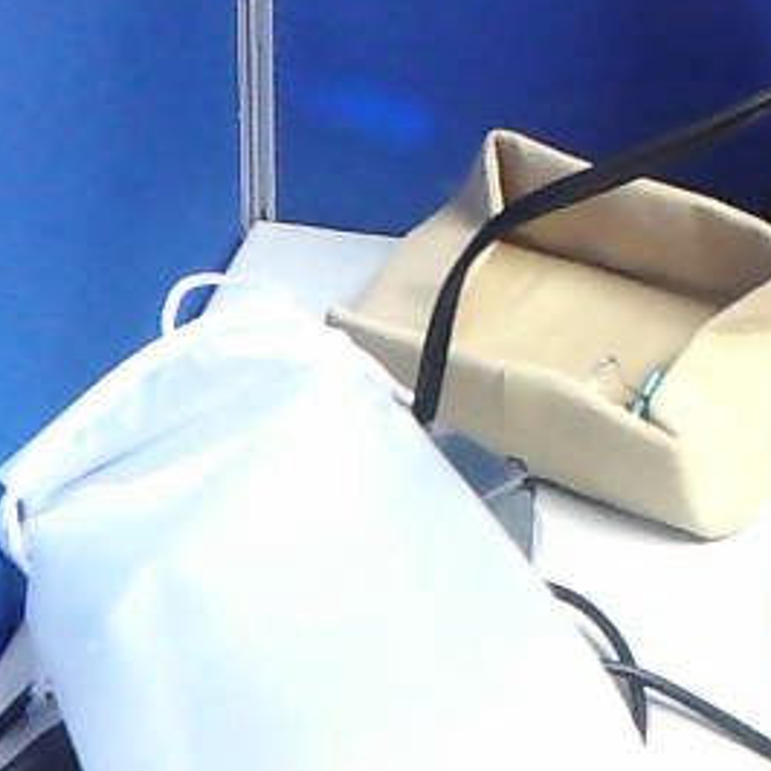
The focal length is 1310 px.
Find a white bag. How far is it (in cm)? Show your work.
Position in the image: (357, 743)
Edges: (86, 766), (602, 669)
Size in the image = sqrt((602 - 86)^2 + (766 - 669)^2) = 525 px
Actual size: about 9.6 cm
Distance from the camera = focal length * actual size / size in the image = 1310 * 9.6 / 525 = 24.0 cm
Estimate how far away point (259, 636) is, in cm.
26.0
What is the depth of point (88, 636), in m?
0.264
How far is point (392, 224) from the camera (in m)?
0.569
